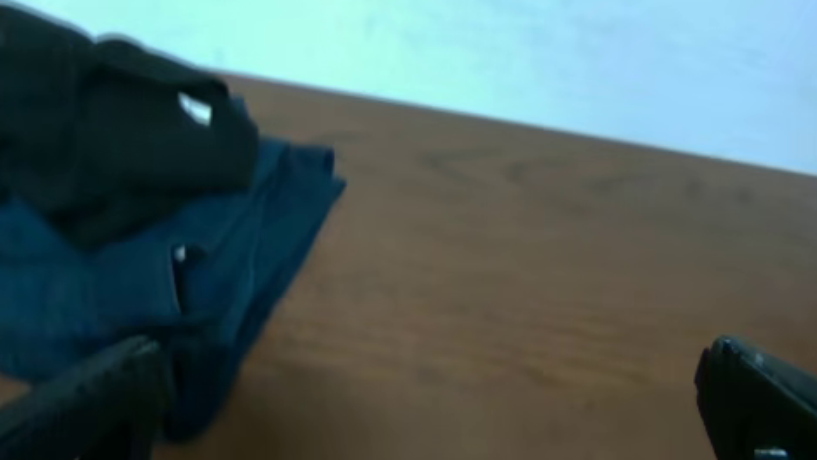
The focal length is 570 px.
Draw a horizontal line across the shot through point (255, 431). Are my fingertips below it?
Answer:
No.
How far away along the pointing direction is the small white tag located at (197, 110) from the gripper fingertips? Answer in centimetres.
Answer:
29.8 cm.
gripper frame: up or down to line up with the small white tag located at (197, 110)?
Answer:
It's down in the gripper's frame.
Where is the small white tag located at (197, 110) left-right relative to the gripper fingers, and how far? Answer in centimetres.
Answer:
Probably 16.5 cm left.
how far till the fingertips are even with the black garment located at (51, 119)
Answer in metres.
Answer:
Close to 0.222 m.
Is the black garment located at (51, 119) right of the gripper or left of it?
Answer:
Left.
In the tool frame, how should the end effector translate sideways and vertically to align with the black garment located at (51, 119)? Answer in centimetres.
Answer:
Move 21.4 cm left and 4.2 cm down.
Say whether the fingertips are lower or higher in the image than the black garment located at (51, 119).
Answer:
In the image, the fingertips appear lower than the black garment located at (51, 119).
